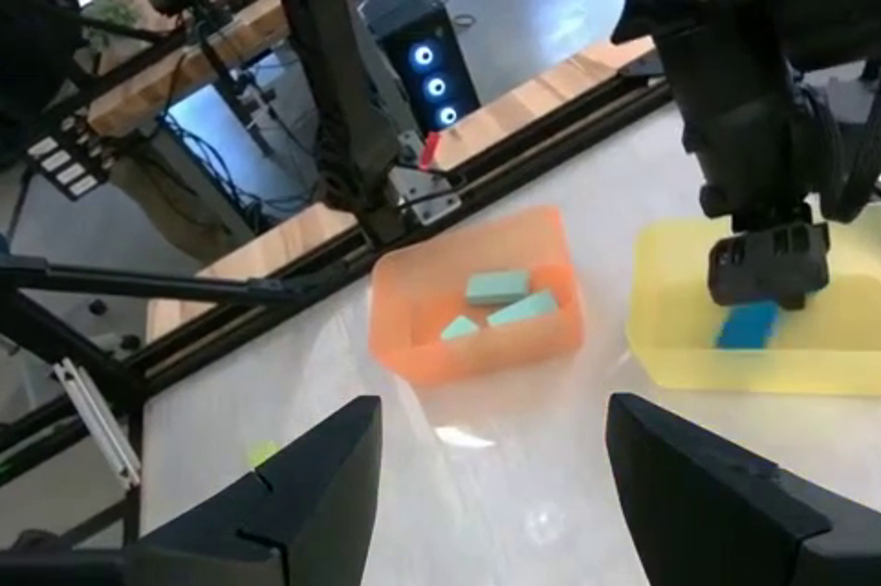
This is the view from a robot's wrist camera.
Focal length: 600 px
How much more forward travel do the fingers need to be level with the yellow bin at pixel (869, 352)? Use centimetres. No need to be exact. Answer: Approx. 24 cm.
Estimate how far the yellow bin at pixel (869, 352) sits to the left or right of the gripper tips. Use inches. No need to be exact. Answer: That's 10 in right.
